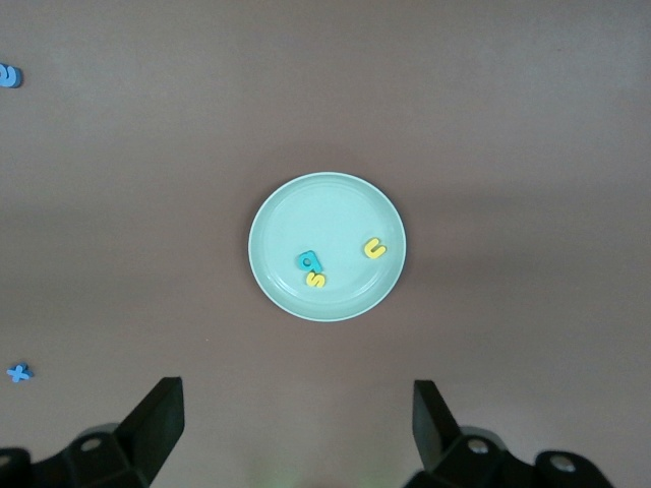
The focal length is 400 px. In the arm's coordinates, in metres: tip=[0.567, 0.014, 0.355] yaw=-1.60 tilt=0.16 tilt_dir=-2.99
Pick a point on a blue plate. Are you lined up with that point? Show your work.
Blue plate: at (327, 214)
Spot straight below the gripper: (308, 217)
Gap right in the picture ≈ 0.024 m
Gap up in the picture ≈ 0.005 m
Picture right, in the arm's axes = (cos(yaw), sin(yaw)) = (cos(-1.60), sin(-1.60)) = (-0.029, -1.000)
Picture up, in the arm's axes = (-sin(yaw), cos(yaw)) = (1.000, -0.029)
Move = gap right · picture right + gap up · picture up = 0.024 · (-0.029, -1.000) + 0.005 · (1.000, -0.029) = (0.004, -0.024) m
Goal = tip + move = (0.567, 0.014) + (0.004, -0.024) = (0.571, -0.010) m
Distance to move = √(0.004² + (-0.024)²) = 0.024 m
Lined up (within 0.02 m)? 0.024 ≥ 0.02, so no
